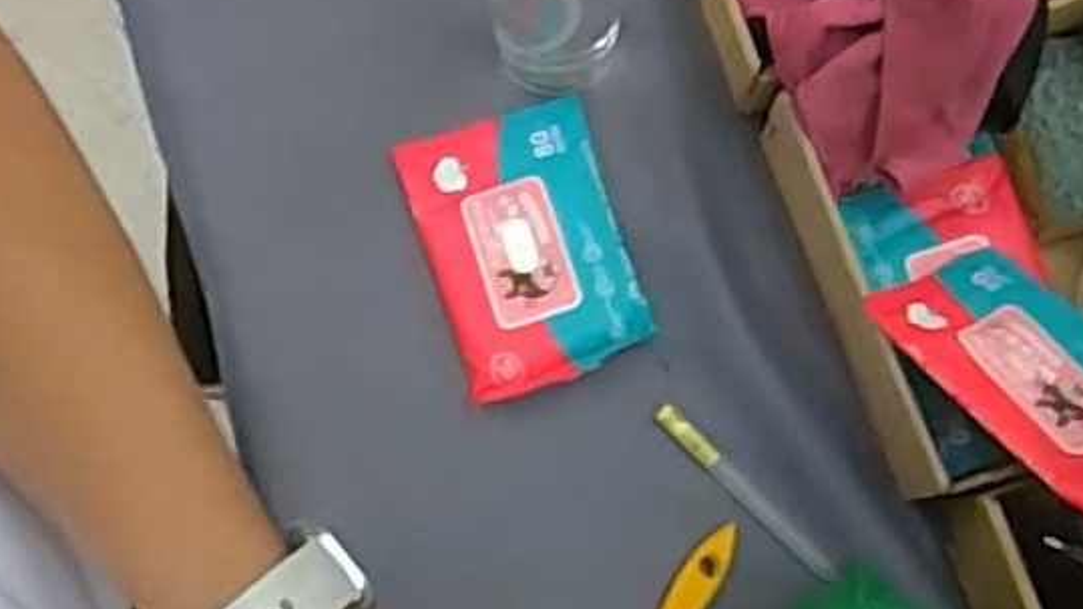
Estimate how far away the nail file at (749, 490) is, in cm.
60.4
